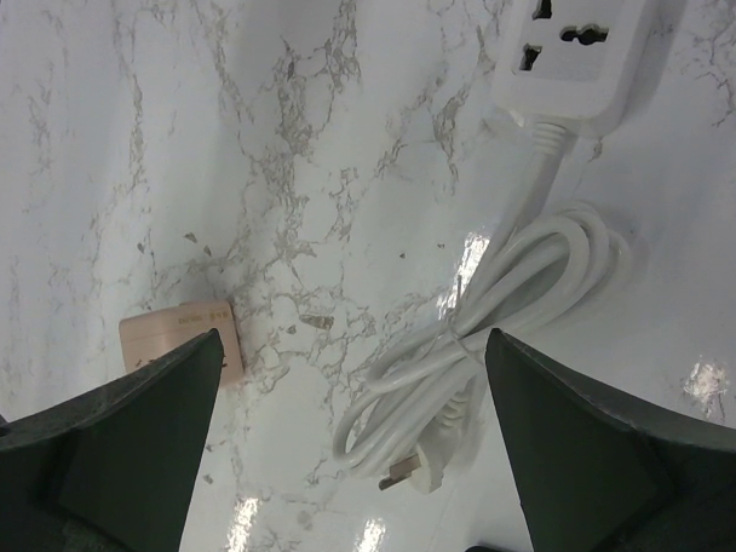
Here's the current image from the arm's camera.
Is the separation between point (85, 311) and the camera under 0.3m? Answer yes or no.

No.

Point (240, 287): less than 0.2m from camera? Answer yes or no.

No.

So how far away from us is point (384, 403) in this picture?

0.227m.

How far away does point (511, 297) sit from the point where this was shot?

0.203m.

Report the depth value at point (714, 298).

0.191m.

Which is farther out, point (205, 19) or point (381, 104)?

Point (205, 19).

